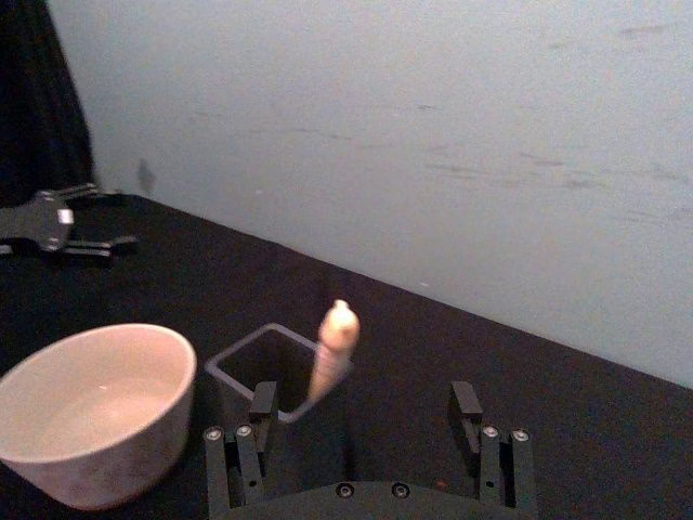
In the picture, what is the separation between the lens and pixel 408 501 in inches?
3.78

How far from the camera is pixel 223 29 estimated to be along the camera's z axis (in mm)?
572

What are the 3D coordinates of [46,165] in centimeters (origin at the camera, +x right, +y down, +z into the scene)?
(-63.7, -20.4, 90.1)

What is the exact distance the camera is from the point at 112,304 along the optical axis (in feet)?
1.665

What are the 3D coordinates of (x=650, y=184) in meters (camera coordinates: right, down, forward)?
(0.252, -0.063, 0.348)

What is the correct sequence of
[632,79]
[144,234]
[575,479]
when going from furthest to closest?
[144,234], [632,79], [575,479]

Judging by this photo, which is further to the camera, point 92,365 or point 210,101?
point 210,101

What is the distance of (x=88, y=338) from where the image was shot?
337 mm

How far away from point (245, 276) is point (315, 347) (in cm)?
34.8

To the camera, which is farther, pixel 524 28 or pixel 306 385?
pixel 524 28

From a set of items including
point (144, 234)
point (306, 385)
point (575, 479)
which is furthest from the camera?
point (144, 234)

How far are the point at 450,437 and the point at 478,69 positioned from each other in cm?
32.7

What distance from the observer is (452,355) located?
0.420 m

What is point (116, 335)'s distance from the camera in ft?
1.130

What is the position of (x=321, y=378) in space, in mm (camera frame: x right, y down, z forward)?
(-12, 61, 219)

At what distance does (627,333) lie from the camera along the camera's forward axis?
1.317 feet

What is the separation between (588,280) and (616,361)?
89 mm

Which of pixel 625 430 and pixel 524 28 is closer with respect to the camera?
pixel 625 430

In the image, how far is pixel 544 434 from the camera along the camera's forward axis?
1.102 ft

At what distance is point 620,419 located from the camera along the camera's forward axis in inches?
13.66

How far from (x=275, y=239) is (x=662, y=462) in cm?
52.5

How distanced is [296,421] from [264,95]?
486 millimetres

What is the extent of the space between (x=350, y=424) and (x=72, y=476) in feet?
0.638
